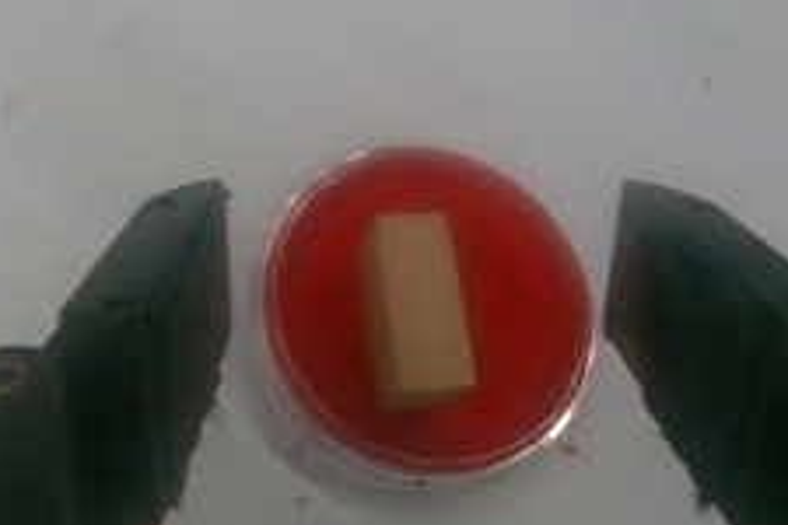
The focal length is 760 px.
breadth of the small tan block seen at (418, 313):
0.02 m
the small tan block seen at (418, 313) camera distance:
0.15 m
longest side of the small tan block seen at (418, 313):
0.04 m
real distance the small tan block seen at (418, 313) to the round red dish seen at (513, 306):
0.04 m
